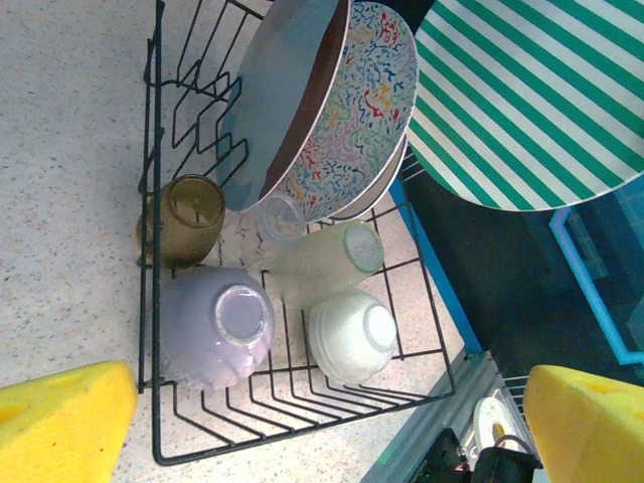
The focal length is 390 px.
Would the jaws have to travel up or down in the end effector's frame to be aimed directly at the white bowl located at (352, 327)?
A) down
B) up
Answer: A
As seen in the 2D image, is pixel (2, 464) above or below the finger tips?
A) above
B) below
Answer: B
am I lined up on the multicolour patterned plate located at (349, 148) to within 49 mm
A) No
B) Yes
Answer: B
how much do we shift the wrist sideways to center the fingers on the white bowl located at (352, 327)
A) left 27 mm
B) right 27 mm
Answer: B
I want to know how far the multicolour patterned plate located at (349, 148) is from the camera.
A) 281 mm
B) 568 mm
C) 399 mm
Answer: C
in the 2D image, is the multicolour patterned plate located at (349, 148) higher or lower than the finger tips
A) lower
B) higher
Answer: B
